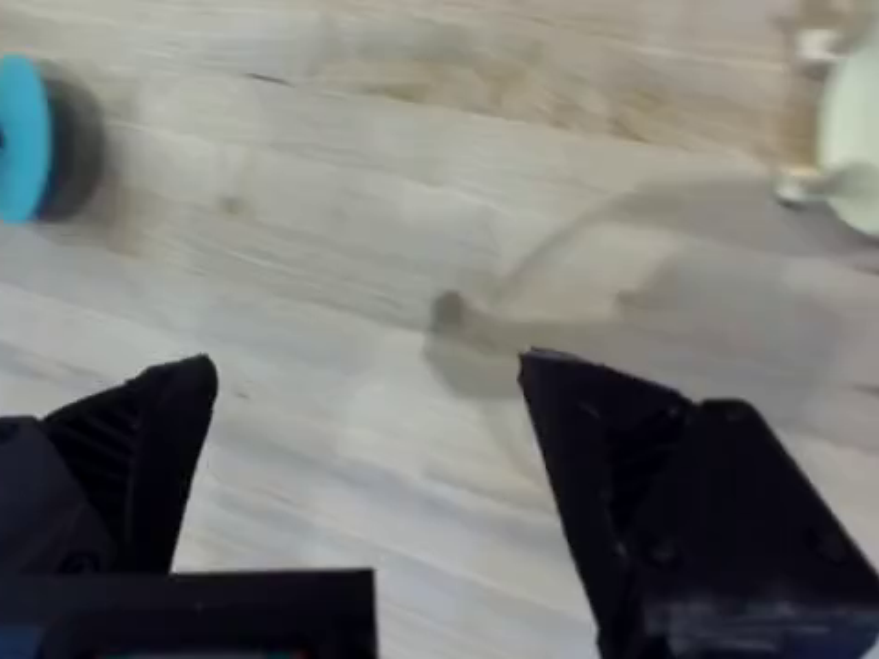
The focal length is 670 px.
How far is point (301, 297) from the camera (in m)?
0.444
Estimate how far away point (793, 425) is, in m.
0.366
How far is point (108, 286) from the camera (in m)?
0.487
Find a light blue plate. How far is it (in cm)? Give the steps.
Pixel: (15, 163)
Opposite edges: (12, 222), (22, 58)
Span in the image = sqrt((22 - 12)^2 + (222 - 58)^2) = 164 px
Actual span: about 11.2 cm
Distance = focal length * actual span / span in the image = 670 * 11.2 / 164 = 45.8 cm
